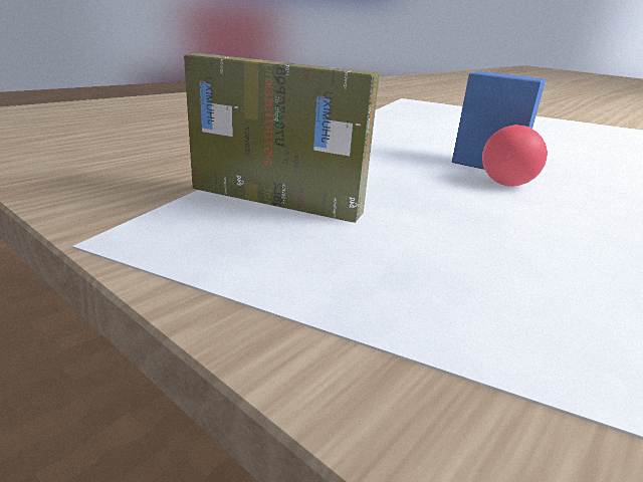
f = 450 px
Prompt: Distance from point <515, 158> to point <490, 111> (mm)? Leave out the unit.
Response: 60

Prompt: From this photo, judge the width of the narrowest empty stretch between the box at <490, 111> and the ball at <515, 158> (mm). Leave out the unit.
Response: 5

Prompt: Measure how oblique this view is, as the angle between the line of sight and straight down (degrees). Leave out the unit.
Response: 64

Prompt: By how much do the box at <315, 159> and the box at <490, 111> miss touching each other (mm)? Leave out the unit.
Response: 148

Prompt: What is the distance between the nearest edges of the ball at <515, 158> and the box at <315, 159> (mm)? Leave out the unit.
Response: 112

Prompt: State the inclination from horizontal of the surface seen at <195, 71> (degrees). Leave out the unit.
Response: 90

